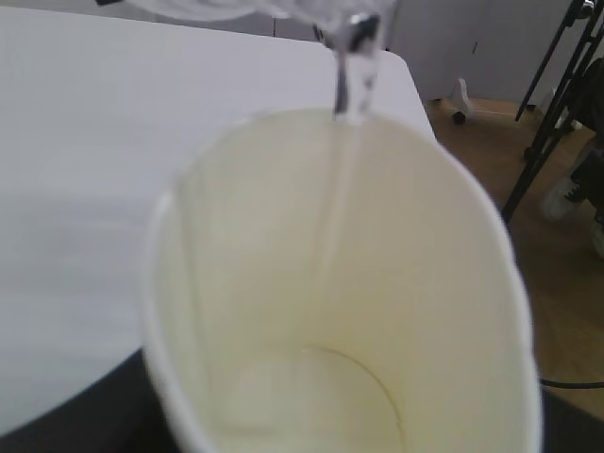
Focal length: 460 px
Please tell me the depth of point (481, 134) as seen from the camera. around 180.8 centimetres
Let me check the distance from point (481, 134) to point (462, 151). around 17.1 centimetres
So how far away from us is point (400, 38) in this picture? around 173.1 centimetres
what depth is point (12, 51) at around 41.5 centimetres
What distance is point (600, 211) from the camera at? around 132.4 centimetres
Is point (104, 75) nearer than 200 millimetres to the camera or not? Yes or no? no
